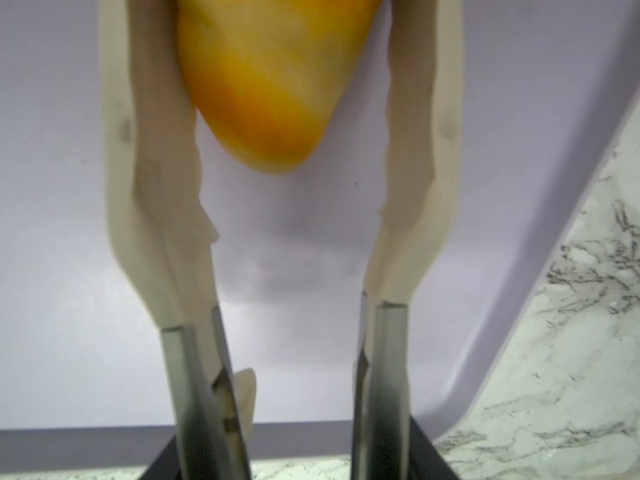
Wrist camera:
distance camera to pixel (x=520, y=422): 20.4 centimetres
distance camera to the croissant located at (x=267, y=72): 6.3 centimetres
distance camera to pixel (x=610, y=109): 11.2 centimetres
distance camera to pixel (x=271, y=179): 9.7 centimetres
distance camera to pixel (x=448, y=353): 15.5 centimetres
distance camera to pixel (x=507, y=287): 14.1 centimetres
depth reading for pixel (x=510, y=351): 17.1 centimetres
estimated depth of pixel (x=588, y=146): 11.7 centimetres
